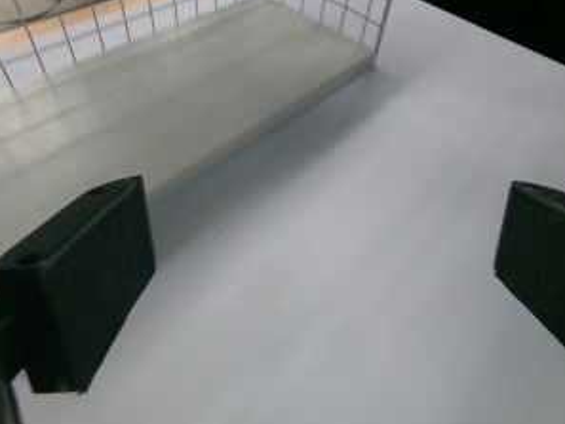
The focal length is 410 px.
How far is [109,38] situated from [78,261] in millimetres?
393

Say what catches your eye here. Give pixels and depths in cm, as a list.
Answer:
- white mat (370, 172): 31.7 cm

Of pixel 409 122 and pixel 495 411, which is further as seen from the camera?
pixel 409 122

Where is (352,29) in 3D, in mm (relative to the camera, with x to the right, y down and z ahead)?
(80, -207, 463)

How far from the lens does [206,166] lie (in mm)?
292

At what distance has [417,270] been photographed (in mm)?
262

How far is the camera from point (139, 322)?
8.81 inches

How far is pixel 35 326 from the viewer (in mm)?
67

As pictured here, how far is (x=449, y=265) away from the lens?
26.7cm

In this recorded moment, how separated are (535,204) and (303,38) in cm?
37.8

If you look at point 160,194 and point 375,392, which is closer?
point 375,392

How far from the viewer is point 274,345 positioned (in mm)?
223

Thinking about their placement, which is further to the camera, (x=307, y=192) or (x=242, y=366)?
(x=307, y=192)

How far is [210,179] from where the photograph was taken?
11.60 inches

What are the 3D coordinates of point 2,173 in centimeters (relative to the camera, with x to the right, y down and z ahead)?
(-17.7, -2.4, 26.6)

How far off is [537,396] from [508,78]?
34.3 cm

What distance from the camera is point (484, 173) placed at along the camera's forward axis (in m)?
0.329

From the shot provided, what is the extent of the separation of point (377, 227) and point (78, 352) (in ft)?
0.764
